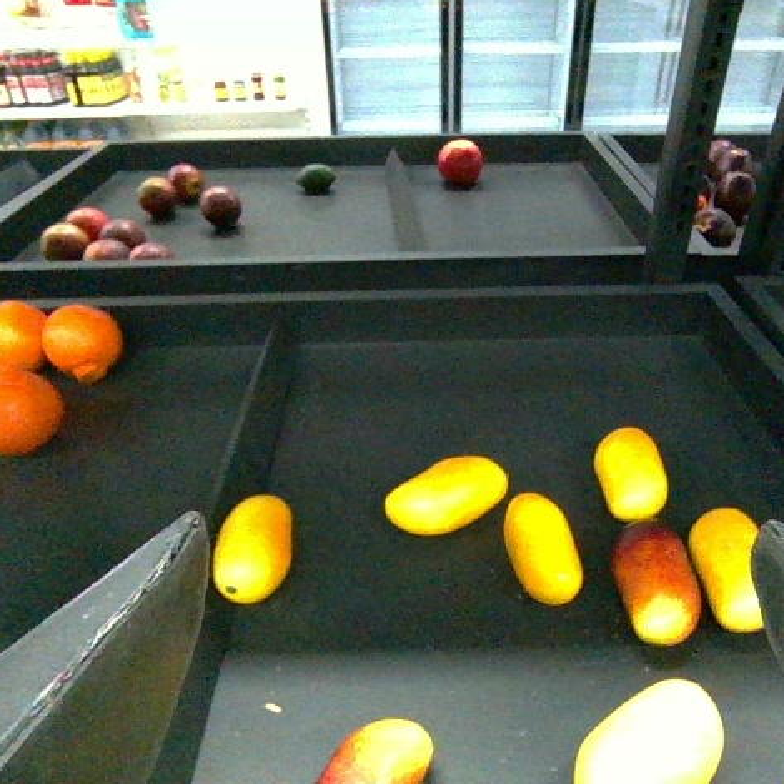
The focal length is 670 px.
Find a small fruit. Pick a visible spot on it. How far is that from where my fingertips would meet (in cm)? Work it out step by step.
Where the fingertips would meet: pixel (477, 541), depth ≈ 10.0 cm
Small fruit: pixel (385, 751), depth ≈ 44.0 cm
Forward = object depth - fingertip depth = 44.0 - 10.0 = 34.0 cm
Right of the fingertips ≈ -3.4 cm
Down from the fingertips ≈ 21.7 cm
Total distance = sqrt(forward^2 + right^2 + down^2) = sqrt(34.0^2 + (-3.4)^2 + 21.7^2) = 40.5 cm
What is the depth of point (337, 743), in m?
0.479
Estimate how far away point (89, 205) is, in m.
1.441
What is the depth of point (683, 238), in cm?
90.7
